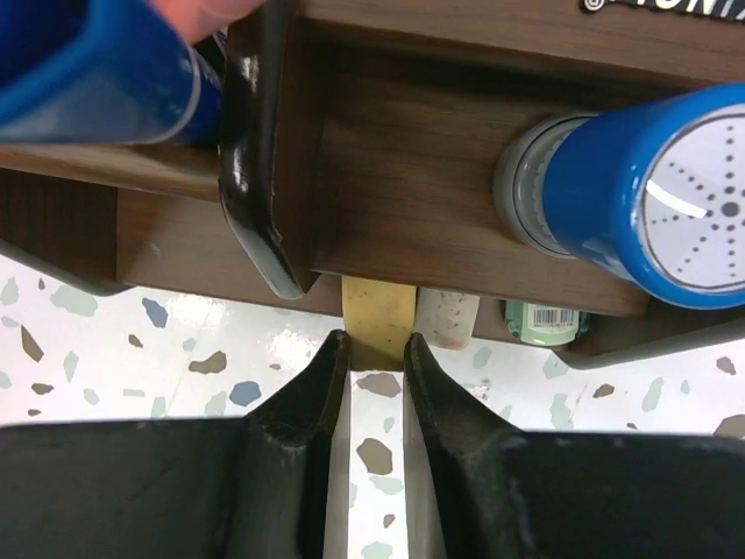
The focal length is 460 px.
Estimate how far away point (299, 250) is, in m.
0.10
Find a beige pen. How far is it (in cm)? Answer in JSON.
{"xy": [378, 305], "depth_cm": 13.5}
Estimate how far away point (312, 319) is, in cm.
21.4
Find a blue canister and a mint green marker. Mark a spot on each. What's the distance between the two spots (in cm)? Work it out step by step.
Blue canister: at (664, 192), depth ≈ 5.5 cm
Mint green marker: at (544, 316), depth ≈ 15.0 cm
Difference in the image plane ≈ 2.9 cm
Depth difference = 15.0 - 5.5 = 9.5 cm
Distance = sqrt(difference in the image plane^2 + depth difference^2) = sqrt(2.9^2 + 9.5^2) = 9.9 cm
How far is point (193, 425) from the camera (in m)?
0.03
